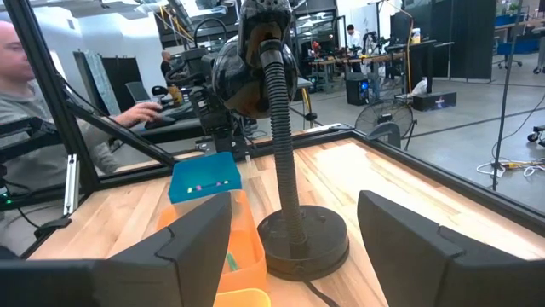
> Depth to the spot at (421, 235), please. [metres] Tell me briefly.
Maybe 0.07 meters.
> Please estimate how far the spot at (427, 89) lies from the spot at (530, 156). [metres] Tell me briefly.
2.25 meters or so.
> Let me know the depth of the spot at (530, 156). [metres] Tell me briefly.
Close to 2.30 meters.
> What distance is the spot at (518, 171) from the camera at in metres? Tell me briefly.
Somewhere near 2.13 meters.
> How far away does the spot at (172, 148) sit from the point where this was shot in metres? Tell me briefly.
Close to 1.07 meters.
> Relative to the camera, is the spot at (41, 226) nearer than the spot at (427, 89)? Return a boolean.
True
